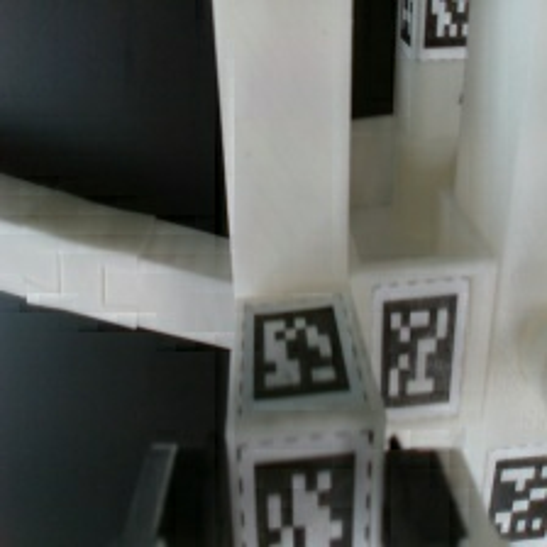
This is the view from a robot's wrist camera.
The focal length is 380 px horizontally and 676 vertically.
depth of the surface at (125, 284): 17.9cm
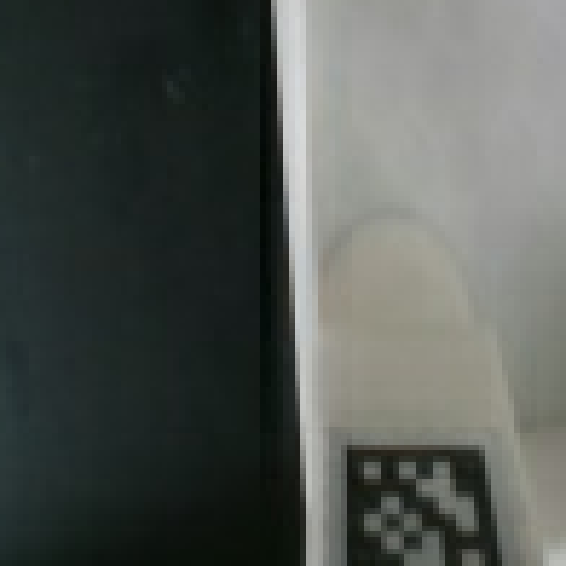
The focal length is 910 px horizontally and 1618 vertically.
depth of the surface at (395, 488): 12.4cm
